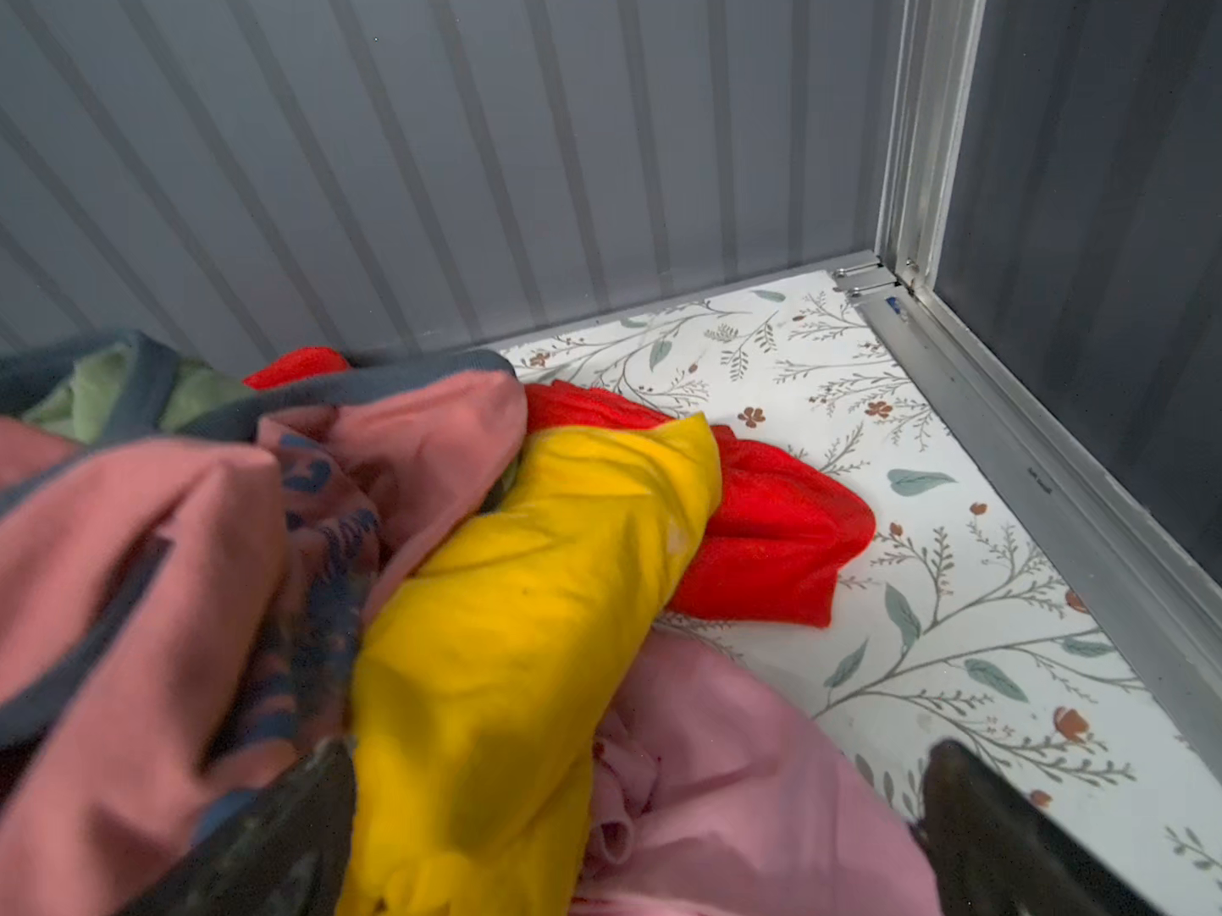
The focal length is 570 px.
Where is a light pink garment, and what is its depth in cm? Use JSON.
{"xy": [745, 819], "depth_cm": 18.6}
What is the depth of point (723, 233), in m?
0.469
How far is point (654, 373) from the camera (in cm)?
40.2
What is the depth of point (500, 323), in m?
0.493
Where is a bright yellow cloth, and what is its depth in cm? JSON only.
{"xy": [528, 627], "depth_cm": 16.1}
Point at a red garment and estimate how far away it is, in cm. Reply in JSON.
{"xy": [773, 534], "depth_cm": 26.5}
